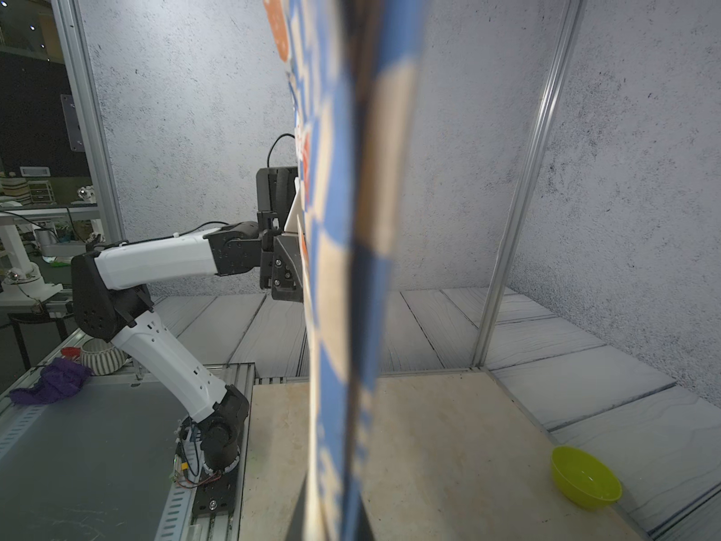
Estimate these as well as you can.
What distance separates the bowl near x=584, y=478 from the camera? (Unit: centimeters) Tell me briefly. 60.9 cm from the camera.
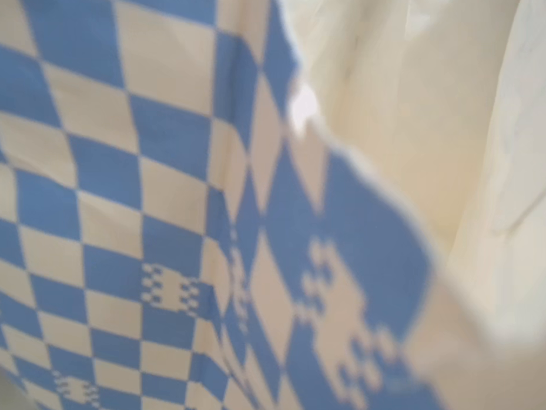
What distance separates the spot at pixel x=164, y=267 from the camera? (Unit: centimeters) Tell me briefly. 8.9 cm from the camera.
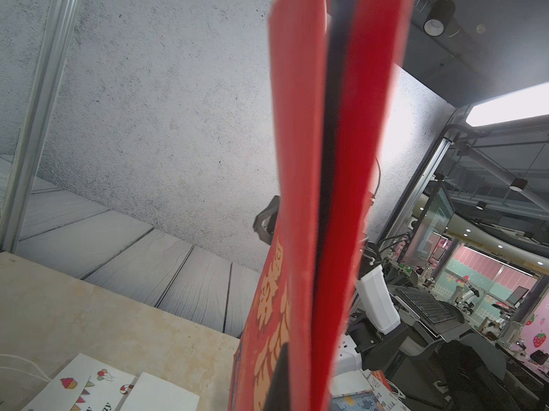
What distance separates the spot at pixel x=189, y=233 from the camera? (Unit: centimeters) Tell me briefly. 72.4 cm from the camera.
